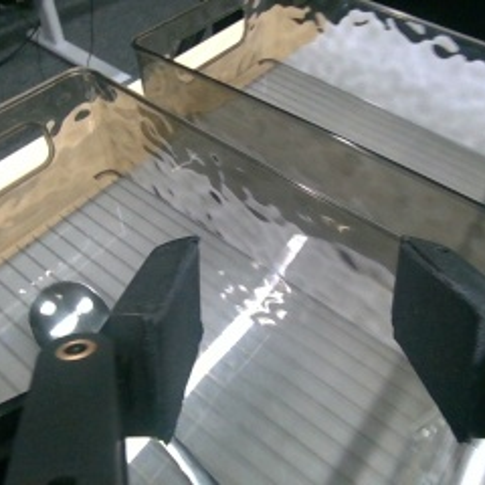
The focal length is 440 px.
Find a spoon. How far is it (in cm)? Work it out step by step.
Location: (69, 310)
Opposite edges: (28, 318), (101, 301)
Apparent span = sqrt((101 - 28)^2 + (318 - 301)^2) = 75 px
Actual span: about 3.4 cm
Distance = focal length * actual span / apparent span = 440 * 3.4 / 75 = 19.9 cm
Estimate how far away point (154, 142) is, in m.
0.247
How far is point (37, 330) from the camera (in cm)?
20.7
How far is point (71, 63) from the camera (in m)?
1.547
